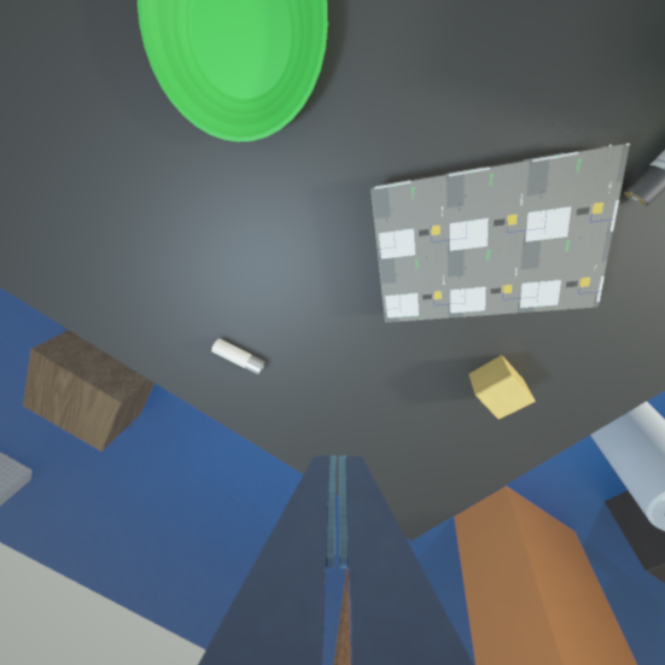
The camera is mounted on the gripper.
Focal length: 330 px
The estimated depth of the spot at pixel (x=489, y=453) from the camera is 0.42 meters.
Judging by eye, the battery at pixel (x=238, y=356) is 0.41 meters from the camera.
Taking the plate at pixel (x=235, y=57) as the reference, the cube at pixel (x=500, y=388) is farther away by 0.05 meters.
The book at pixel (x=499, y=237) appears at a camera distance of 0.28 meters.
Of the two, the spot at pixel (x=182, y=251) and the spot at pixel (x=105, y=349), the farther is the spot at pixel (x=105, y=349).
